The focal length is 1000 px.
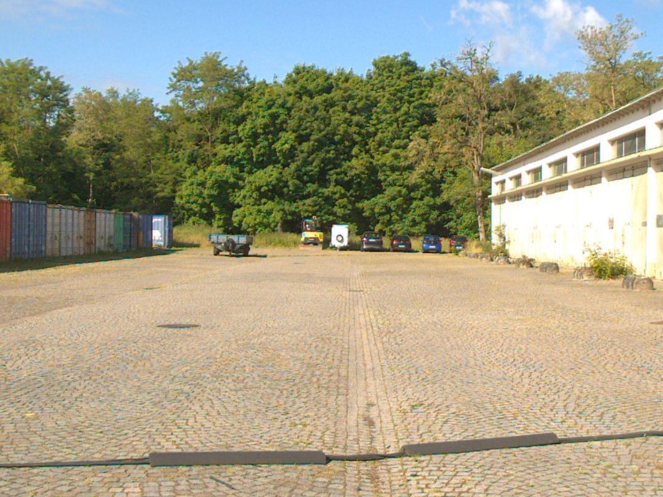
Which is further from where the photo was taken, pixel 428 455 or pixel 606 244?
pixel 606 244

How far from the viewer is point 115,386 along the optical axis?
32.8 ft

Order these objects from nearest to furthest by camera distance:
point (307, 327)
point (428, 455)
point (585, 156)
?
point (428, 455) → point (307, 327) → point (585, 156)

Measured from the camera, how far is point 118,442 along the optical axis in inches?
290

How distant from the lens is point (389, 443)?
768 cm

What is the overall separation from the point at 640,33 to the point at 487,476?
70.8 meters

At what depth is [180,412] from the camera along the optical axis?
8.65 meters

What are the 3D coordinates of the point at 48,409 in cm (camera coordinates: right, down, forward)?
(-244, 133, 874)

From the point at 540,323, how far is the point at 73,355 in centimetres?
786

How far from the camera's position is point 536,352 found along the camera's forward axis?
1276 centimetres

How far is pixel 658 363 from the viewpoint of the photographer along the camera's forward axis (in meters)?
11.3

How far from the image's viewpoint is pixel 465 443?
7.30 metres

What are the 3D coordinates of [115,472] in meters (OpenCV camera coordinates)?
(-1.40, 1.38, 6.54)

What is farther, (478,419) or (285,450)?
(478,419)

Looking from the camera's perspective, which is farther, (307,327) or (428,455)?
(307,327)

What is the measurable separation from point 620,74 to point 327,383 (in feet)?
220

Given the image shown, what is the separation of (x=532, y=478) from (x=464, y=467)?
0.54 meters

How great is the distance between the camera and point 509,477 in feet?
21.2

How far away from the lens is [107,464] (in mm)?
6661

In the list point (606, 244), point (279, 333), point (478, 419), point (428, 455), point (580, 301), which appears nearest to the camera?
point (428, 455)

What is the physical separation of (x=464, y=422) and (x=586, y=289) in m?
18.4

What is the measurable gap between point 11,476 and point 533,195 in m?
49.4

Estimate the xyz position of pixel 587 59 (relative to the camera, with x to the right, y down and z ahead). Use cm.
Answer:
(1887, -1326, 7332)
